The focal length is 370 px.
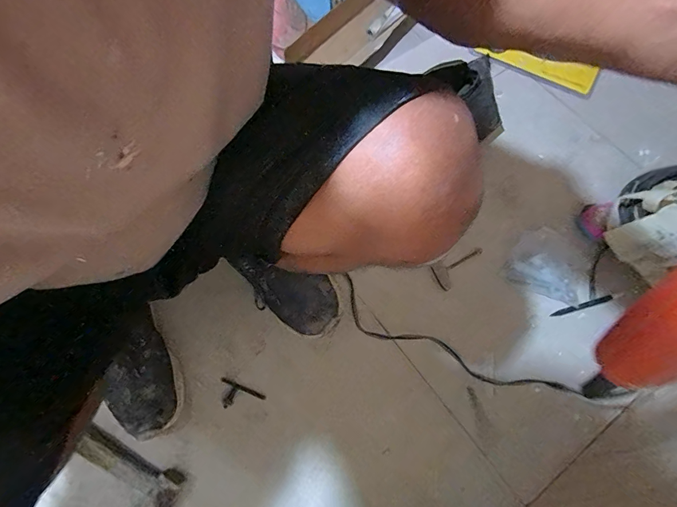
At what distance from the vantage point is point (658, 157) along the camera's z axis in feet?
2.306

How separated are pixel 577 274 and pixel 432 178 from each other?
0.546 meters

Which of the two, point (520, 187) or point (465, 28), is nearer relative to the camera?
point (465, 28)

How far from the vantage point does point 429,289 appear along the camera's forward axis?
2.090ft

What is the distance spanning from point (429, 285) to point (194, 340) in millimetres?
403

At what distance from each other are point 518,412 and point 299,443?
1.089 feet

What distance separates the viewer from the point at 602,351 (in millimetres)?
218

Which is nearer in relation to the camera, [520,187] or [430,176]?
[430,176]

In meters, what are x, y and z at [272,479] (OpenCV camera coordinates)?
(-0.097, 0.334, 0.541)

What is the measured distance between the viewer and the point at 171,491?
1.738ft

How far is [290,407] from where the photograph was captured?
23.03 inches

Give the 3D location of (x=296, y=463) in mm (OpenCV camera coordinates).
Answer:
(-62, 316, 552)

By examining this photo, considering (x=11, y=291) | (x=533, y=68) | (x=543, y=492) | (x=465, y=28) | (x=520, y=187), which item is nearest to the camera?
(x=11, y=291)

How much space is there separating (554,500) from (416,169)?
20.66 inches

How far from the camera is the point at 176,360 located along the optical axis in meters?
0.579

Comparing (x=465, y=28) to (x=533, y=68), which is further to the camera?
(x=533, y=68)

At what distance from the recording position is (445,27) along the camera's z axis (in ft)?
0.886

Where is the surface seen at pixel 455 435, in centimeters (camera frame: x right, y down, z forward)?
(17.9, 27.9, 56.1)

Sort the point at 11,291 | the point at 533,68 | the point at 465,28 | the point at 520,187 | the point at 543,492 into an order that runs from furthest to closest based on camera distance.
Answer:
the point at 533,68 > the point at 520,187 > the point at 543,492 > the point at 465,28 > the point at 11,291

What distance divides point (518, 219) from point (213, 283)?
54.2 cm

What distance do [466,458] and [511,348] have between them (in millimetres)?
182

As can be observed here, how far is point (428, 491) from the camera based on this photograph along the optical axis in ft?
1.762

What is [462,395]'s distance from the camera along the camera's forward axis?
0.576 metres
